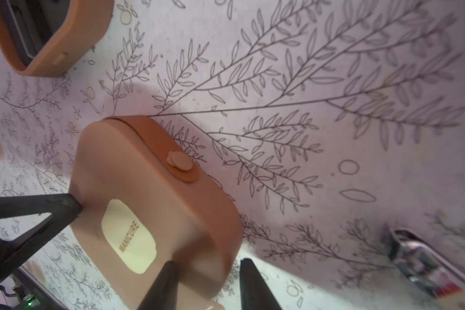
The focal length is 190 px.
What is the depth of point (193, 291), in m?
0.10
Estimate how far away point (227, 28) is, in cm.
8.1
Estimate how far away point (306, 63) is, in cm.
7.1
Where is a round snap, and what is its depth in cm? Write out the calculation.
Pixel: (179, 165)
Endpoints: (168, 155), (192, 166)
Apparent span = sqrt((192 - 168)^2 + (166 - 155)^2) = 26 px
Physical span ≈ 1.3 cm
Distance = focal length * physical span / apparent span = 190 * 1.3 / 26 = 9.5 cm
